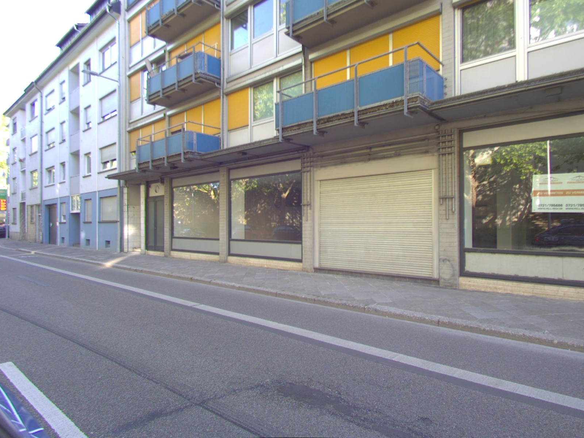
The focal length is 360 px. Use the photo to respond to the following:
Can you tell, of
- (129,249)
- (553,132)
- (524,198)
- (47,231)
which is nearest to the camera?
(553,132)

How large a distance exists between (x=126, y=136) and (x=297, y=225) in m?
10.4

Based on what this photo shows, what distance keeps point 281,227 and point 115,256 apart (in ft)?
28.7

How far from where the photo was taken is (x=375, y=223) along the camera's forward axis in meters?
9.17

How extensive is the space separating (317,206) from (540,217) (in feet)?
44.3

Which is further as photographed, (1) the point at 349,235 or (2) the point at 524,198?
(2) the point at 524,198

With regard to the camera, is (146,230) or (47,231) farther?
(47,231)

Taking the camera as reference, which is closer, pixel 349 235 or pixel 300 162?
pixel 349 235

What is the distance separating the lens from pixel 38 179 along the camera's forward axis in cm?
2979

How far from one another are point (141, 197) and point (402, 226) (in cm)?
1322

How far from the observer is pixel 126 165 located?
1868cm

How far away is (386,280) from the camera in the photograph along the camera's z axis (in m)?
8.86

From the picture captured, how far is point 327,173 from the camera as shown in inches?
400

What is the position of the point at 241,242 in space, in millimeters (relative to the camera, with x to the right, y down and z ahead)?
(-1765, 801, 12696)

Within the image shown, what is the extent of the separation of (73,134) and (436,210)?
83.4 feet

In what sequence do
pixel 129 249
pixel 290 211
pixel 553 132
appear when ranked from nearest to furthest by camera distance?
pixel 553 132
pixel 129 249
pixel 290 211

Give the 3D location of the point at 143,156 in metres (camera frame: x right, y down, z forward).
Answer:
(-5.84, -2.38, 14.39)

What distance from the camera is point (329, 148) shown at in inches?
394

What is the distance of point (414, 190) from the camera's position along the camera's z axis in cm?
848

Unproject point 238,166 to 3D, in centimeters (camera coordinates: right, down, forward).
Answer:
(-186, -178, 1279)

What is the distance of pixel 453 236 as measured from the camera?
7812 mm

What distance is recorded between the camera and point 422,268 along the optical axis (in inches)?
330

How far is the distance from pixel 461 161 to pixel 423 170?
32.6 inches
